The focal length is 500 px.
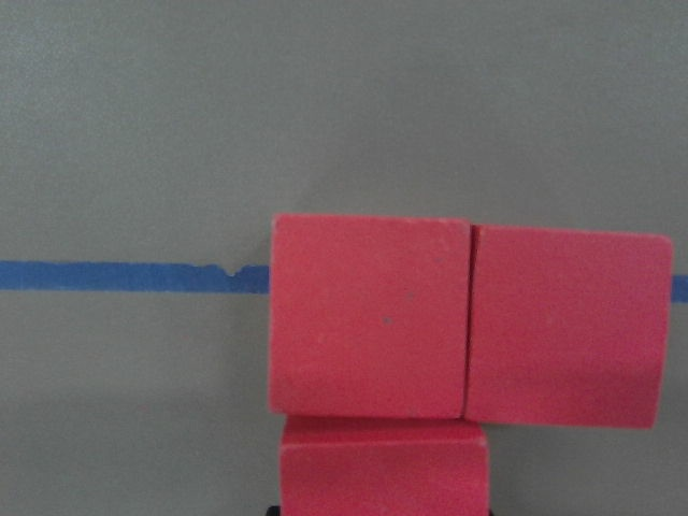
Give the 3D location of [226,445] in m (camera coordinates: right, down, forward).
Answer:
(-0.042, 0.065, 0.176)

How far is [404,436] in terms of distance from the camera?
12.4cm

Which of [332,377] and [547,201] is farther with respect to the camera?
[547,201]

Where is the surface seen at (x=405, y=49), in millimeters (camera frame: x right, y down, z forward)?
(21, -71, 168)

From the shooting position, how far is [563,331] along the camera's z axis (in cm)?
12.5

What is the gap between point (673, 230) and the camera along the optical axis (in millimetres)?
174

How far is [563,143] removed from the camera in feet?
0.56

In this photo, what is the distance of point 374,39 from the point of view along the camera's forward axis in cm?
16.7

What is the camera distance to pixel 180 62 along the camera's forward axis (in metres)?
0.17

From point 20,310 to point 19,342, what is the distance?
0.01 meters

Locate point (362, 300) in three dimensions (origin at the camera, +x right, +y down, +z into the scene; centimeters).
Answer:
(0.5, 1.0, 12.4)

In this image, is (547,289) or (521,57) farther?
(521,57)

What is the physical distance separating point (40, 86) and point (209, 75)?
56 mm

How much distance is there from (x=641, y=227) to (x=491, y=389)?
93 millimetres

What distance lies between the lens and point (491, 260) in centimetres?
12.4

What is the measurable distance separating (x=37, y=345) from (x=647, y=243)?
7.48 inches

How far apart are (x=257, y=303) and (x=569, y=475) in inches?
5.01

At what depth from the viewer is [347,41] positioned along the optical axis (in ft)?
0.55

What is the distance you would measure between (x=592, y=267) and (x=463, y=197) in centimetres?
5.7

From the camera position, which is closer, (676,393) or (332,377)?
(332,377)

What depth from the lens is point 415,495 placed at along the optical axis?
122mm
